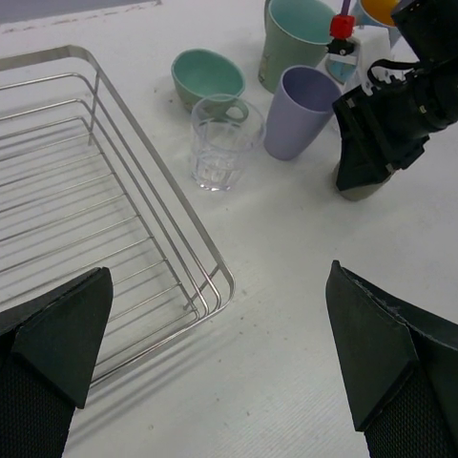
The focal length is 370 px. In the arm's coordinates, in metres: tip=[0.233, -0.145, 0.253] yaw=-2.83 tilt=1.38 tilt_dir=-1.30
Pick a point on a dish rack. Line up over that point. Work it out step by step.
Dish rack: pixel (49, 185)
Spot straight below the gripper: (168, 384)
Gap right in the picture: about -0.152 m
Gap up in the picture: about 0.202 m
Picture right, in the arm's axes = (cos(yaw), sin(yaw)) = (cos(-2.83), sin(-2.83)) = (-0.952, -0.307)
Picture up, in the arm's axes = (-sin(yaw), cos(yaw)) = (0.307, -0.952)
Move = gap right * picture right + gap up * picture up = -0.152 * (-0.952, -0.307) + 0.202 * (0.307, -0.952) = (0.207, -0.146) m
Goal = tip + move = (0.233, -0.145) + (0.207, -0.146) = (0.440, -0.291) m
Distance to move = sqrt(0.207^2 + (-0.146)^2) = 0.253 m
Already lined up (within 0.02 m)? 0.253 >= 0.02, so no
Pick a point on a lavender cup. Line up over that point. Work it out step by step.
Lavender cup: pixel (307, 93)
Spot straight below the gripper: (168, 384)
Gap right in the picture: about 0.139 m
Gap up in the picture: about 0.336 m
Picture right, in the arm's axes = (cos(yaw), sin(yaw)) = (cos(-2.83), sin(-2.83)) = (-0.952, -0.307)
Picture up, in the arm's axes = (-sin(yaw), cos(yaw)) = (0.307, -0.952)
Move = gap right * picture right + gap up * picture up = 0.139 * (-0.952, -0.307) + 0.336 * (0.307, -0.952) = (-0.029, -0.363) m
Goal = tip + move = (0.233, -0.145) + (-0.029, -0.363) = (0.204, -0.508) m
Distance to move = sqrt((-0.029)^2 + (-0.363)^2) = 0.364 m
Already lined up (within 0.02 m)? 0.364 >= 0.02, so no
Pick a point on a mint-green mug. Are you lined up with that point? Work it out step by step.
Mint-green mug: pixel (203, 73)
Spot straight below the gripper: (168, 384)
Gap right in the picture: about 0.010 m
Gap up in the picture: about 0.386 m
Picture right, in the arm's axes = (cos(yaw), sin(yaw)) = (cos(-2.83), sin(-2.83)) = (-0.952, -0.307)
Picture up, in the arm's axes = (-sin(yaw), cos(yaw)) = (0.307, -0.952)
Move = gap right * picture right + gap up * picture up = 0.010 * (-0.952, -0.307) + 0.386 * (0.307, -0.952) = (0.109, -0.371) m
Goal = tip + move = (0.233, -0.145) + (0.109, -0.371) = (0.342, -0.516) m
Distance to move = sqrt(0.109^2 + (-0.371)^2) = 0.387 m
Lined up (within 0.02 m)? 0.387 >= 0.02, so no
